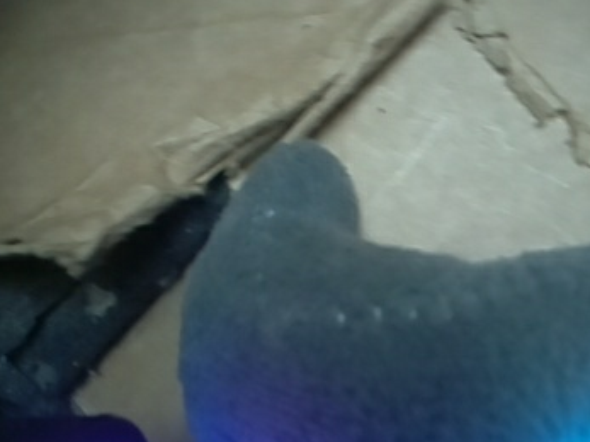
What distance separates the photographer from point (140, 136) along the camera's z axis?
95 mm

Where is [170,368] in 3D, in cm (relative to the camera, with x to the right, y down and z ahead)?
(-2.0, 2.4, 9.2)

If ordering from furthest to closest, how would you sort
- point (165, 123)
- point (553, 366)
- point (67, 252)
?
point (165, 123), point (67, 252), point (553, 366)

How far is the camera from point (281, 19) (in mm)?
94

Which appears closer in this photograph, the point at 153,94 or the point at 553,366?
the point at 553,366

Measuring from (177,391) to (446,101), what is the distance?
6.4 centimetres

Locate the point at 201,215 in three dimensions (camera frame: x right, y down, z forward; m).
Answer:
(-0.014, -0.001, 0.088)

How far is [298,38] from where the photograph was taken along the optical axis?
93mm

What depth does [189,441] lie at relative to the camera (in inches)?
3.55

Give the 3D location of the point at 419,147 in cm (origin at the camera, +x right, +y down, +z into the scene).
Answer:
(1.9, -1.2, 8.8)

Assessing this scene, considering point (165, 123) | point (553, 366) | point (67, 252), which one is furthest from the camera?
point (165, 123)

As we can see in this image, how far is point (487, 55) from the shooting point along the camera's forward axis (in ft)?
0.287

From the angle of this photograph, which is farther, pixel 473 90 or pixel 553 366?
pixel 473 90

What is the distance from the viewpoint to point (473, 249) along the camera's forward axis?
8.5 cm

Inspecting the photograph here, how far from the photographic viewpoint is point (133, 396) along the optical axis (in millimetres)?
93

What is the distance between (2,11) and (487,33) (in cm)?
8.6

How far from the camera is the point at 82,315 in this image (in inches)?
3.54

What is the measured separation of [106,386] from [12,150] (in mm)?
43

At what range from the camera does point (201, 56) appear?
0.096 meters

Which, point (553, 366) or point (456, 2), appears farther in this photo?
point (456, 2)

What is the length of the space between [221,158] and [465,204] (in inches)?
1.48

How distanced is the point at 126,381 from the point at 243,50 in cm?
5.8

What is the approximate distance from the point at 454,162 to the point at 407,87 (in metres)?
0.014
